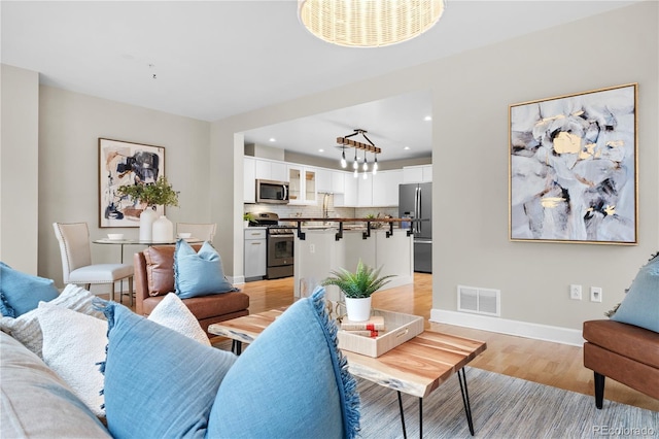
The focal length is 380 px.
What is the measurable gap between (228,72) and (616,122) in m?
3.59

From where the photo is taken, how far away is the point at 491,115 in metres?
3.45

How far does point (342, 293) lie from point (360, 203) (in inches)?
264

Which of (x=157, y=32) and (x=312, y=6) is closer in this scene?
(x=312, y=6)

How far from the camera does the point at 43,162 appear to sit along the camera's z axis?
14.6 feet

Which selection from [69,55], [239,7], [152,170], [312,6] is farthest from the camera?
[152,170]

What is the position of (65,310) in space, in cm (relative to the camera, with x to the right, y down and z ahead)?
(-67, 23, 96)

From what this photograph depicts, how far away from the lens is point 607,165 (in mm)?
2861

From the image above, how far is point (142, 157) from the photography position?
530 centimetres

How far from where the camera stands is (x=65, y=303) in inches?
48.9

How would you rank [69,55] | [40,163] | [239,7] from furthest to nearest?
[40,163] → [69,55] → [239,7]

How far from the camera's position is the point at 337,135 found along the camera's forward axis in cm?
617

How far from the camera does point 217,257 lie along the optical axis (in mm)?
3070

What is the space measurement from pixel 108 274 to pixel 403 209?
5.40 meters

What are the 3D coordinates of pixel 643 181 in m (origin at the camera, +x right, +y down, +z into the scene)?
(2.29, -0.27, 2.75)

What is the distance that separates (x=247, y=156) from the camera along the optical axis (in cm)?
667

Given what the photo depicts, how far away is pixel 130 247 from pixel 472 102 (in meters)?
4.70

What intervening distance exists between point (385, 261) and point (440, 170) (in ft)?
7.52

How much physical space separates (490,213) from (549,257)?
0.59m

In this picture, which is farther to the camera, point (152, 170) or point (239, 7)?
point (152, 170)

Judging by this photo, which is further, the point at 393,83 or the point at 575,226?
the point at 393,83

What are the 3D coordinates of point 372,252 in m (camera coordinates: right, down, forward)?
(0.63, 0.49, 5.57)

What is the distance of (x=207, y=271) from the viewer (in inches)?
116
